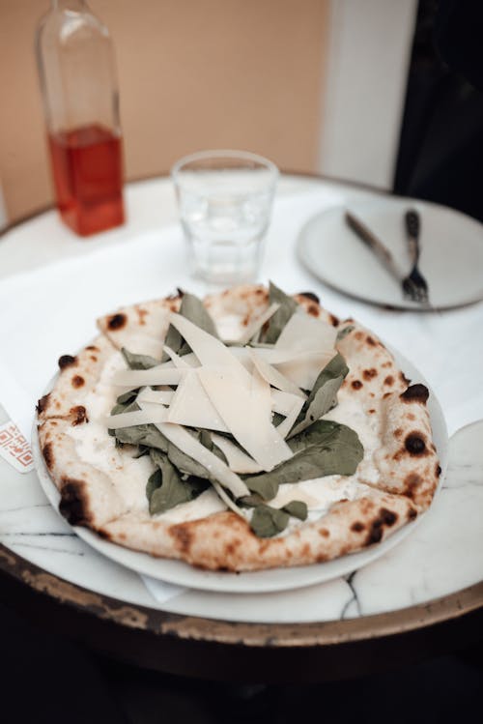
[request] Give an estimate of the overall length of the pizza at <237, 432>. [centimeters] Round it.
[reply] 27 centimeters
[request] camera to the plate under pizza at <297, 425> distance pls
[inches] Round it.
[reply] 28 inches
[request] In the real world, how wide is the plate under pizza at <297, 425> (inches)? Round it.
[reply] 11 inches
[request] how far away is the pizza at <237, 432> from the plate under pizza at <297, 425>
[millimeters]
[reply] 49 millimeters
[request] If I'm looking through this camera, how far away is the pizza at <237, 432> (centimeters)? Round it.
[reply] 68 centimeters
